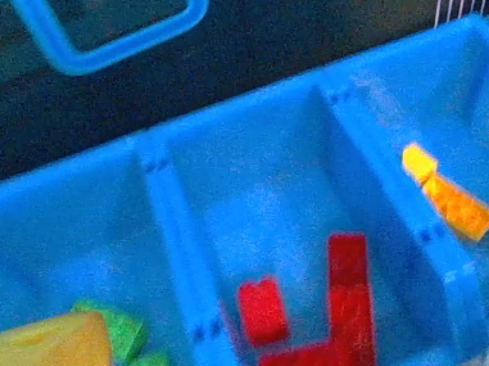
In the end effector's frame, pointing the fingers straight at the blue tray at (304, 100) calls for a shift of 4 millimeters to the right and 76 millimeters down.
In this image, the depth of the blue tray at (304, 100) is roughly 420 millimeters.
